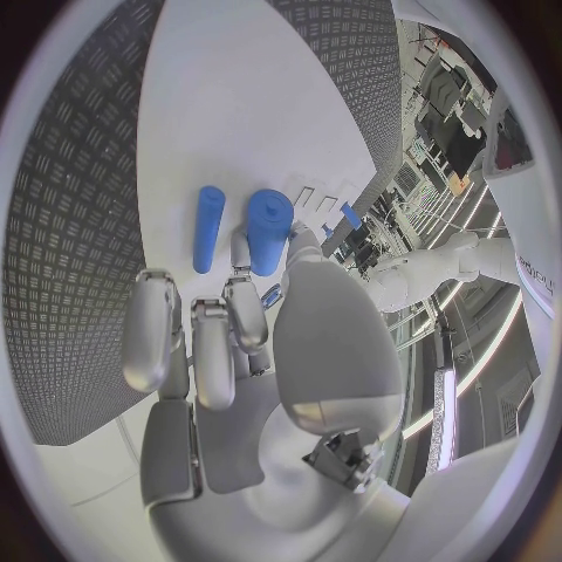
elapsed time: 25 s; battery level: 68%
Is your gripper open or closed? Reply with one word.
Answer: Open
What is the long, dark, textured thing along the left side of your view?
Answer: It is a dark grey panel or mat covered in a raised tread pattern.
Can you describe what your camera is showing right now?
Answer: My metallic robotic hand is reaching over a white surface with blue cylindrical objects on it, with dark patterned panels on the left and a cluttered lab-like space on the right.
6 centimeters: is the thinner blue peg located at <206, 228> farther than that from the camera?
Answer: yes
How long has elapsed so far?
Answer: 25 seconds have elapsed.
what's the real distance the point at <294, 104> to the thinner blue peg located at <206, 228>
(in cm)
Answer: about 8.1 centimeters
